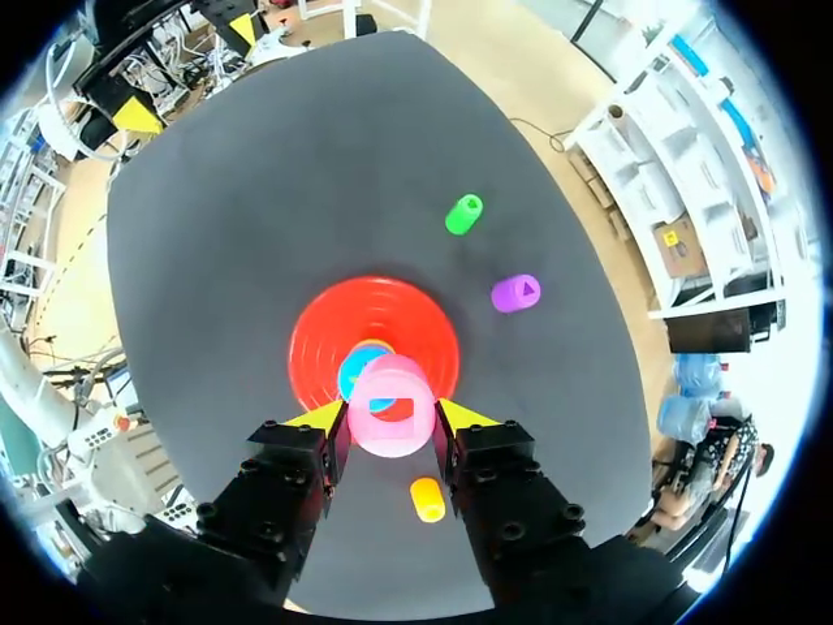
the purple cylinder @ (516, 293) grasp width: 32 mm
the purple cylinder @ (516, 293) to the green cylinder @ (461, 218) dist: 93 mm
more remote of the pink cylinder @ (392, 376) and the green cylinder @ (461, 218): the green cylinder
